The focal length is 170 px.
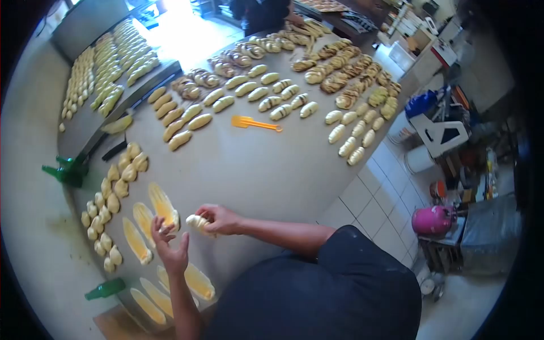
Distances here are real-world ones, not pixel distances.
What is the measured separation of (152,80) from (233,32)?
10.604 feet

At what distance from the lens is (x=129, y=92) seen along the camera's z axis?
0.577 meters

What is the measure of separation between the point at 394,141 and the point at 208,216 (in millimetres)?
1932

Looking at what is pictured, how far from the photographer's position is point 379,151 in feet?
5.003

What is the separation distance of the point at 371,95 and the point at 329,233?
28.68 inches

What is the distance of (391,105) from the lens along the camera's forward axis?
0.663 m

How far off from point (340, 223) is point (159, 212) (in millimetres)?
1454

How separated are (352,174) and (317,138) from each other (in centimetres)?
20.8

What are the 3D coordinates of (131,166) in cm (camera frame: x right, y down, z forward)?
(-51.9, -1.9, 54.9)

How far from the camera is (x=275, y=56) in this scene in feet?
2.573

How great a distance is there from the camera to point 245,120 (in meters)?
0.638

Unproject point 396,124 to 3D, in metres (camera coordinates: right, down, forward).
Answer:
(1.419, -0.494, 1.394)

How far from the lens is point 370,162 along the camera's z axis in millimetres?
1509

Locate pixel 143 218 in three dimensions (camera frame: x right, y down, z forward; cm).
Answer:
(-44.4, 17.6, 52.1)

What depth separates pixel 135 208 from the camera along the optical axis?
0.529 metres

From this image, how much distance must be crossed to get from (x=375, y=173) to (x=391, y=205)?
1.301ft

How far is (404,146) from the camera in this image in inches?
57.72

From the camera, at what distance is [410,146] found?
1.439 meters
